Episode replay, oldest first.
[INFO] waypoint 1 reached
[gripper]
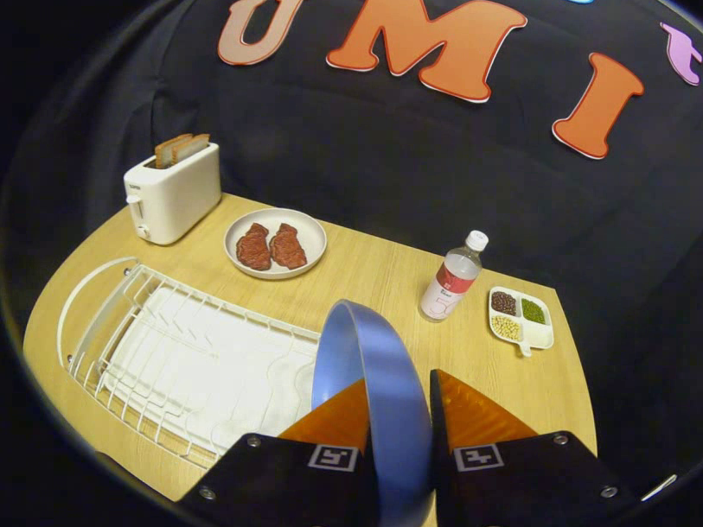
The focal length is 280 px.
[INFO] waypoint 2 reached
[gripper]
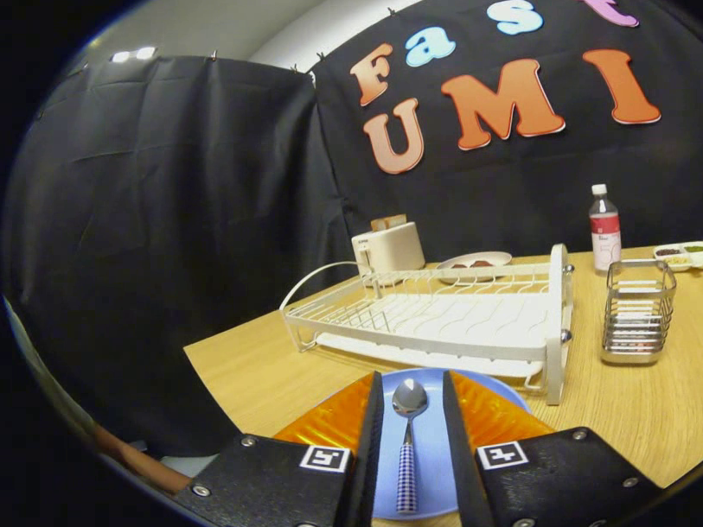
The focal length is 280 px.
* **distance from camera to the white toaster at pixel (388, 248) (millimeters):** 719
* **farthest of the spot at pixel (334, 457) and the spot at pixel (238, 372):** spot at pixel (238, 372)
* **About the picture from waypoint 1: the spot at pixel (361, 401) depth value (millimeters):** 111
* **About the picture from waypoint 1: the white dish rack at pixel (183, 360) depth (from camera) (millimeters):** 325
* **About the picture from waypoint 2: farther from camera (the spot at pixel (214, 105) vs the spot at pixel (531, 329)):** spot at pixel (214, 105)
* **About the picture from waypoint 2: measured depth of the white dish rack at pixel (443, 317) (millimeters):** 445
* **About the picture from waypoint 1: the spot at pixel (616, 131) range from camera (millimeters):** 329
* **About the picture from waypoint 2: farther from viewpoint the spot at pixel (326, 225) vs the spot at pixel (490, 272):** spot at pixel (326, 225)
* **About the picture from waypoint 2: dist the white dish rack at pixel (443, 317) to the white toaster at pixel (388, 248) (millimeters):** 316
